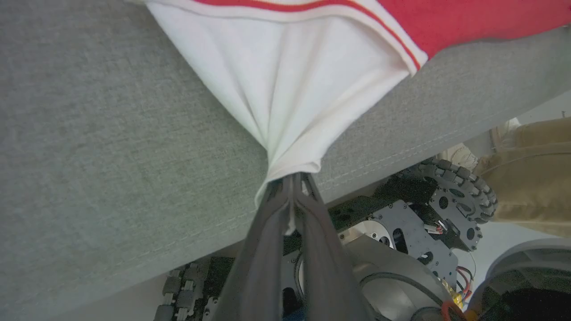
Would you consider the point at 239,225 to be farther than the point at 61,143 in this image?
Yes

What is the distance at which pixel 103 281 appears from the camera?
4.11 inches

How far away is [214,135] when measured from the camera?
0.107 meters

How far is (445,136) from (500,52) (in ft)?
0.281

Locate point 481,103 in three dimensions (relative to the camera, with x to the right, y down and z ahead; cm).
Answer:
(16.0, -3.9, 17.0)

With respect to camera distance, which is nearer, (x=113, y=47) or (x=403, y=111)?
(x=113, y=47)

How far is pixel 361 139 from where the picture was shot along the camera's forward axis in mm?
140

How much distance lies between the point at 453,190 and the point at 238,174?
36.3 cm

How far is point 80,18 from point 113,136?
0.161 feet

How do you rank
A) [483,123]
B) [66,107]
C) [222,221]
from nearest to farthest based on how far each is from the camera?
[66,107], [222,221], [483,123]

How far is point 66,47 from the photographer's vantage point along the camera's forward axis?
3.26 inches

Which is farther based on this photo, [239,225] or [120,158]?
[239,225]

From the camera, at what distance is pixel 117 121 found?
0.093 m

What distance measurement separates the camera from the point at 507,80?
0.573 feet

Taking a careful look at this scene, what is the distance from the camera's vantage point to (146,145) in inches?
3.87

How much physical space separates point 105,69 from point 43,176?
5.4cm

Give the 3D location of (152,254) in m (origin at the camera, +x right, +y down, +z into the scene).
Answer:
(-0.069, 0.054, 0.110)

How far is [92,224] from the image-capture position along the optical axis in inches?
3.85

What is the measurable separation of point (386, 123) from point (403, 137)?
20mm

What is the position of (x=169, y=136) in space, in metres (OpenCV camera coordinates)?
(-0.054, -0.007, 0.101)

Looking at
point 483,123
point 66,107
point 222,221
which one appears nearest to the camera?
point 66,107

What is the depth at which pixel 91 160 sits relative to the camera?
3.63 inches

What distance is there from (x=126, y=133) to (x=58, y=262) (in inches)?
2.83
